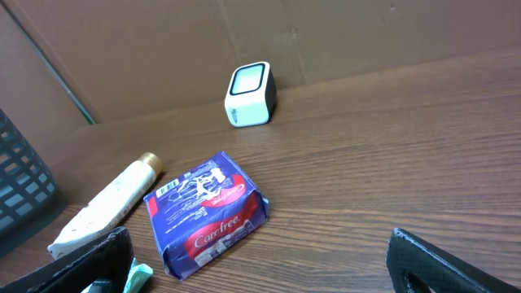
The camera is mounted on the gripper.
From the wrist camera's view, which side of the white plastic tube @ (x=100, y=216) faces away from the gripper: right or left?
Left
Starting at the purple packet @ (x=208, y=207) in the picture, which direction, right or left, leads horizontally to the white plastic tube @ (x=100, y=216)?
Left
